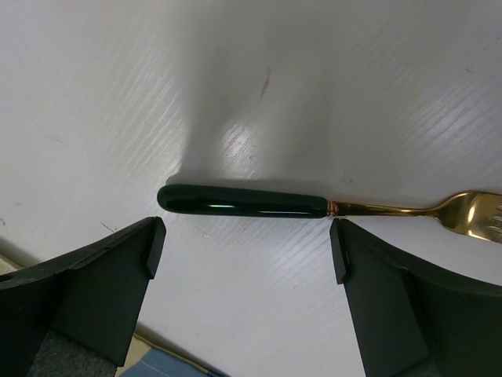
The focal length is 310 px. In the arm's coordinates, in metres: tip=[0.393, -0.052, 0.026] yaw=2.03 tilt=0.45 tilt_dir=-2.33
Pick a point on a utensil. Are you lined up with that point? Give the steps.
Utensil: pixel (471, 214)
Going straight down, the gripper lands at: (247, 220)
Gap right in the image ~ 0.104 m
Gap up in the image ~ 0.010 m
Image right, in the arm's axes = (cos(yaw), sin(yaw)) = (cos(2.03), sin(2.03)) = (-0.443, 0.896)
Image up, in the arm's axes = (-sin(yaw), cos(yaw)) = (-0.896, -0.443)
Move = gap right * image right + gap up * image up = 0.104 * (-0.443, 0.896) + 0.010 * (-0.896, -0.443) = (-0.055, 0.089) m
Goal = tip + move = (0.393, -0.052) + (-0.055, 0.089) = (0.338, 0.037) m
Distance to move = sqrt((-0.055)**2 + 0.089**2) = 0.105 m
Lined up (within 0.02 m)? 0.105 >= 0.02, so no
